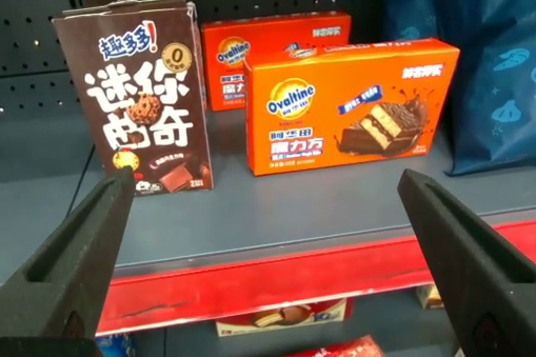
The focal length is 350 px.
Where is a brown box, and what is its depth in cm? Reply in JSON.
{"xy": [131, 40], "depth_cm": 22.5}
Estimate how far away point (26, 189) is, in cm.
33.4
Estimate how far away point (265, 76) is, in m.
0.258
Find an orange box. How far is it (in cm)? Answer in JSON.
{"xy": [345, 100], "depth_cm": 28.3}
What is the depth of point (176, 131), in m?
0.266
